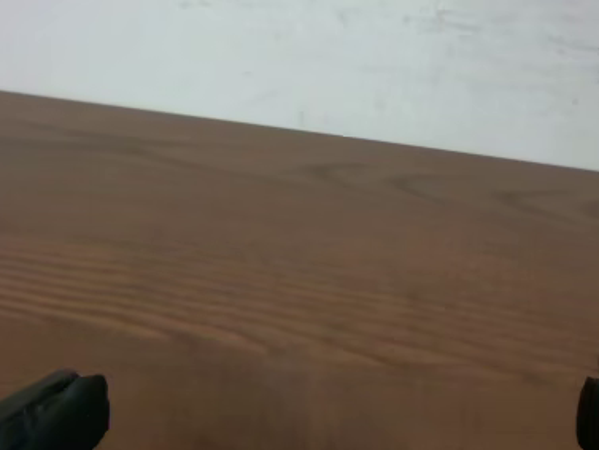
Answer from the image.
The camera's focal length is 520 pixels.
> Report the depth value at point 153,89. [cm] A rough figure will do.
around 61 centimetres
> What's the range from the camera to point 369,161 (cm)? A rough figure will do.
around 56 centimetres
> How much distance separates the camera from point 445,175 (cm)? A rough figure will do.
around 55 centimetres
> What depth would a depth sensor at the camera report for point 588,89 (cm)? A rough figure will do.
around 54 centimetres
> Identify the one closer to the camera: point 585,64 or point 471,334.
point 471,334
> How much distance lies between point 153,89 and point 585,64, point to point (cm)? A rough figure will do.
around 49 centimetres
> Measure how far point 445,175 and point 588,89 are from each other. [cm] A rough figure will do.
around 19 centimetres
